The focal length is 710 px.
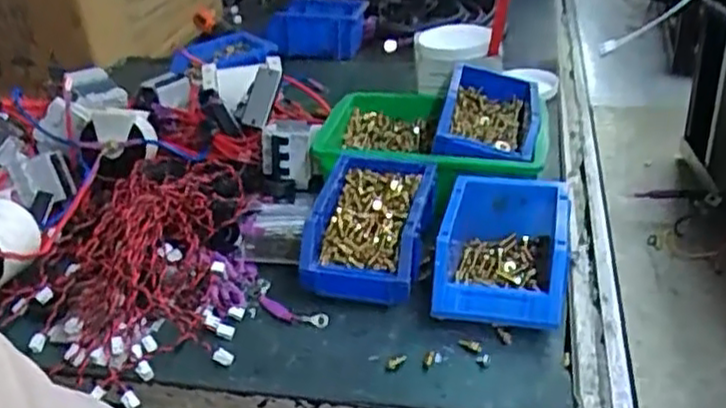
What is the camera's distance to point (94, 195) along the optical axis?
2.593 feet

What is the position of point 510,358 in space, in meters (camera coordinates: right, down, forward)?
(0.122, 0.128, 0.583)

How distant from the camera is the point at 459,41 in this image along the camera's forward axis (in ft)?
3.230

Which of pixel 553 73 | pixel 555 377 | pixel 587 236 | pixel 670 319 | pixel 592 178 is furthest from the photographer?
pixel 553 73

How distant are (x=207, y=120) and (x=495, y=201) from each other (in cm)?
39.4

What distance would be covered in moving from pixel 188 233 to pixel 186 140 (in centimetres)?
27.5

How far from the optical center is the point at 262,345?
1.978 ft

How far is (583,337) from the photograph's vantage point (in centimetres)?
62.7

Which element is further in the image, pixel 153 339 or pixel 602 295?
pixel 602 295

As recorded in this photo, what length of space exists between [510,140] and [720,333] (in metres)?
0.311

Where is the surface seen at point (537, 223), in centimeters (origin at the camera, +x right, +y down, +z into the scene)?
(17.2, 1.9, 69.7)

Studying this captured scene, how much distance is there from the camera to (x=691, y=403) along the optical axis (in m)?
0.559

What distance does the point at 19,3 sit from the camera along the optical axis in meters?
1.228

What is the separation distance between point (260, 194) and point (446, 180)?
21.5 centimetres

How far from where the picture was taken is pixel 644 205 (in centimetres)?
78.4

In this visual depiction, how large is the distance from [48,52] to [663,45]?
1.075 metres

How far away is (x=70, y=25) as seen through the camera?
3.972 feet

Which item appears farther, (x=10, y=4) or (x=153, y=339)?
(x=10, y=4)

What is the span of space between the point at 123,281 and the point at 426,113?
418 millimetres

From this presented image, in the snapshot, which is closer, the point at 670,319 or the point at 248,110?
the point at 670,319

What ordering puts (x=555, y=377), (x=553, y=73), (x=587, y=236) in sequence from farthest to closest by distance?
1. (x=553, y=73)
2. (x=587, y=236)
3. (x=555, y=377)

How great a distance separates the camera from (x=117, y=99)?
94.2 cm

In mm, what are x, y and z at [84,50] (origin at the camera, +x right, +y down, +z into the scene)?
(-472, -260, 1218)
